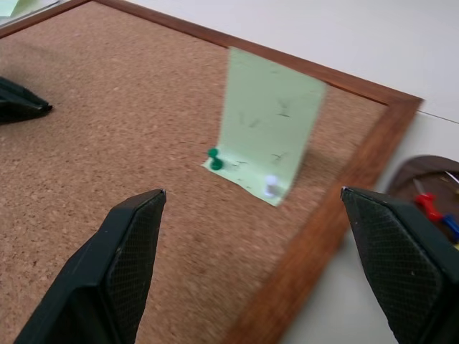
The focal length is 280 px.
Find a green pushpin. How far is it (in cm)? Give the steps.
Location: (217, 163)
Edge pixels: (213, 148), (217, 170)
Apparent size = √((217 - 213)² + (170 - 148)²) = 22 px
Physical size ≈ 1.4 cm
Distance from the camera = focal length · physical size / apparent size = 280 · 1.4 / 22 = 17.8 cm
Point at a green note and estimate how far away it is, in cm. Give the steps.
Location: (273, 102)
Edge pixels: (237, 184), (280, 64)
Apparent size = √((280 - 237)² + (184 - 64)²) = 127 px
Physical size ≈ 6.8 cm
Distance from the camera = focal length · physical size / apparent size = 280 · 6.8 / 127 = 15.0 cm
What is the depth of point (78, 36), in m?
0.293
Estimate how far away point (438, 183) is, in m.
0.156
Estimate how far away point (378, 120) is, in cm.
19.0
